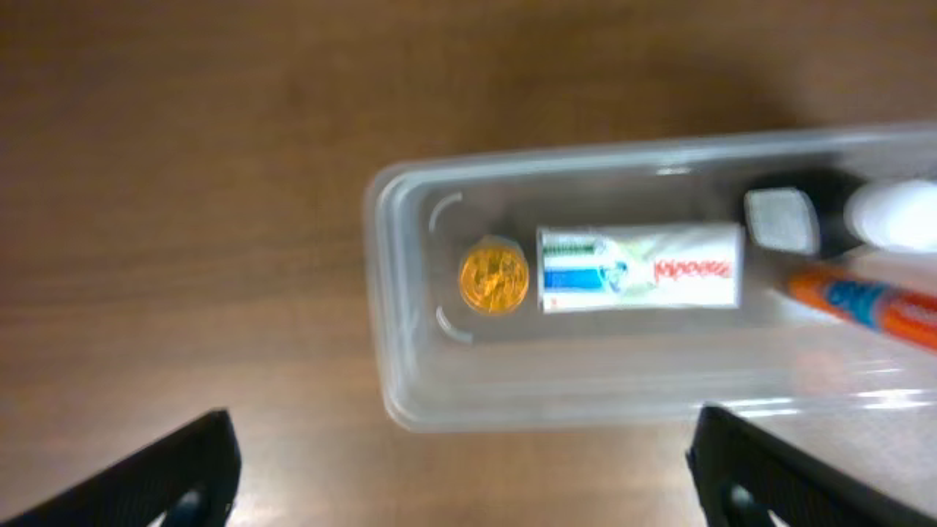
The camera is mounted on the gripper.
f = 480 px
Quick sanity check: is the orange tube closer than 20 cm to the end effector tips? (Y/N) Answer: N
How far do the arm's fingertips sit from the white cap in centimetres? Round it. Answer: 23
